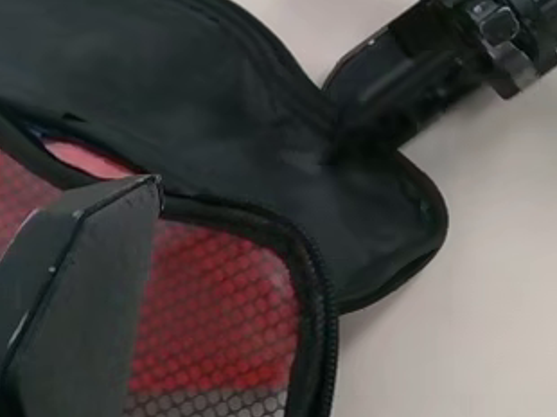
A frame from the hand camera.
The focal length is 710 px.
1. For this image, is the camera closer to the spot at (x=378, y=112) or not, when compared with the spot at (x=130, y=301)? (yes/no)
no
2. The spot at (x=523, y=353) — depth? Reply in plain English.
I'd estimate 9.4 inches.
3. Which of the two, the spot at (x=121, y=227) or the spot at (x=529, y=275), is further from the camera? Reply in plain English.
It would be the spot at (x=529, y=275).
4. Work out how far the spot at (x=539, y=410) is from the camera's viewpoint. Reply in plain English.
I'd say 8.9 inches.
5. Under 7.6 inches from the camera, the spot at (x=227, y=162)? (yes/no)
no
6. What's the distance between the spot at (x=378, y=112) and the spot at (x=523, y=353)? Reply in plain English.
roughly 4.0 inches
